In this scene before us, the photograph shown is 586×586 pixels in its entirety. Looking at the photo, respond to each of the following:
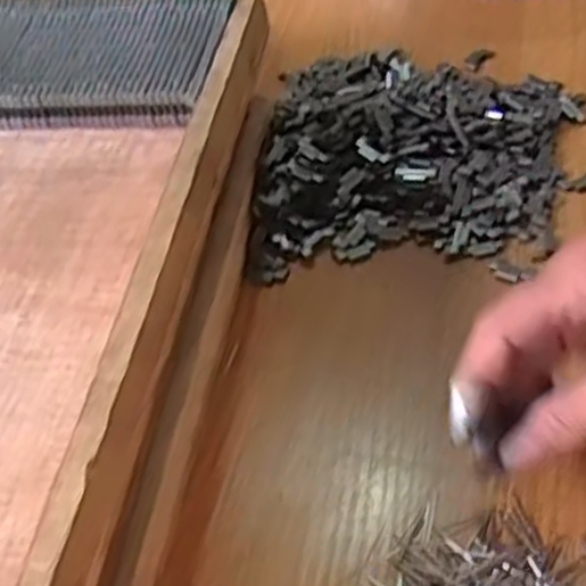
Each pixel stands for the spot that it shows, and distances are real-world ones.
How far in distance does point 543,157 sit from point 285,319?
0.564 ft

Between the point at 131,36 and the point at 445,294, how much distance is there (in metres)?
0.204

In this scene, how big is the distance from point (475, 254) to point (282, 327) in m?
0.104

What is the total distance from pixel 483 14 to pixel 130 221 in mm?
339

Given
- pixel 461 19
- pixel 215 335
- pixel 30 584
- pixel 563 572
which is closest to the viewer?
pixel 30 584

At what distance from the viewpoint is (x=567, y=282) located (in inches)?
10.99

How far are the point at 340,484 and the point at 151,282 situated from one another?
4.42 inches

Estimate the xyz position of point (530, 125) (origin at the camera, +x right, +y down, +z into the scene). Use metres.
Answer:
(0.134, -0.094, 0.478)

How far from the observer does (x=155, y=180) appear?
0.391 meters

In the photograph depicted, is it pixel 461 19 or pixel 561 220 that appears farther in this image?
pixel 461 19

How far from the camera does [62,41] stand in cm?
45.9

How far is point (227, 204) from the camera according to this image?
41.5 cm

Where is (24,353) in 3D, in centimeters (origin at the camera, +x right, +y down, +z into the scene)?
(-9.9, 2.3, 33.0)

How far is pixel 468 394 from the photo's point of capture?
0.285 m

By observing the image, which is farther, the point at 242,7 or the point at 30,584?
the point at 242,7

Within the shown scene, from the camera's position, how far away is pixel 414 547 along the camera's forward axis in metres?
0.314

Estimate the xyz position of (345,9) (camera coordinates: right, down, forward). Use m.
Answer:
(0.039, -0.200, 0.623)

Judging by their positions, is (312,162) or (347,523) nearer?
(347,523)

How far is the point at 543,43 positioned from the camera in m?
0.569

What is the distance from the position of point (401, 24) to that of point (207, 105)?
0.258 m

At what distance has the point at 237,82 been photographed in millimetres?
424

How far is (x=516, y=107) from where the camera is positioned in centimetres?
49.4

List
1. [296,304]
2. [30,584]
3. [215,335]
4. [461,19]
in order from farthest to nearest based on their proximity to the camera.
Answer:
1. [461,19]
2. [296,304]
3. [215,335]
4. [30,584]
